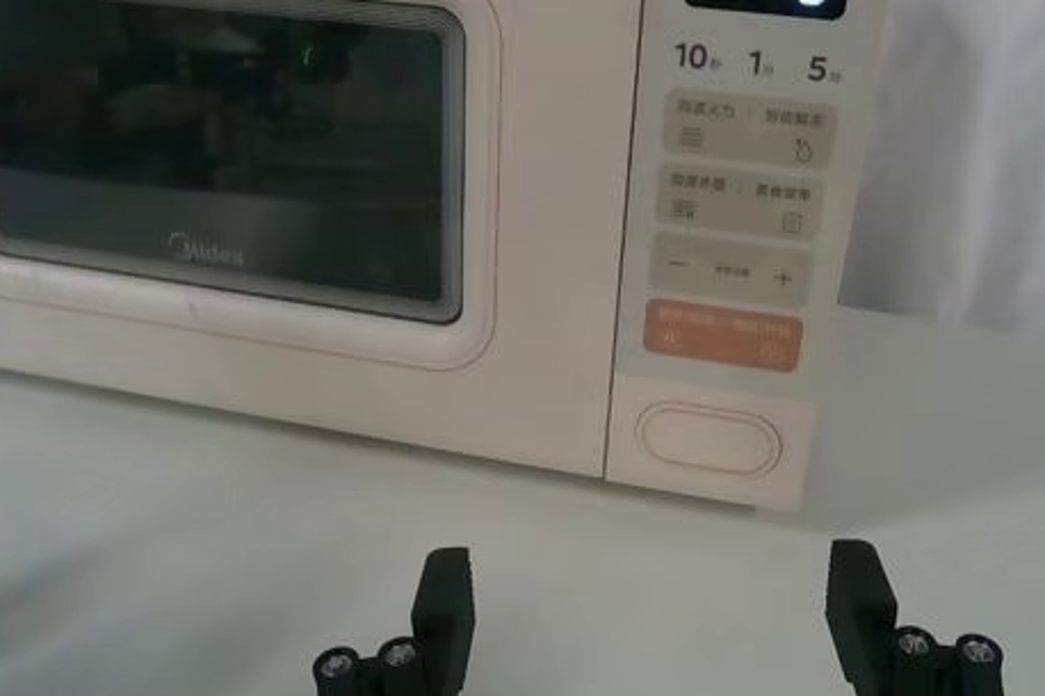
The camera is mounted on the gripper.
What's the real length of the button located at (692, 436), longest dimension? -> I'd say 5.7 cm.
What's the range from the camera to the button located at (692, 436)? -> Looks like 35.6 cm.
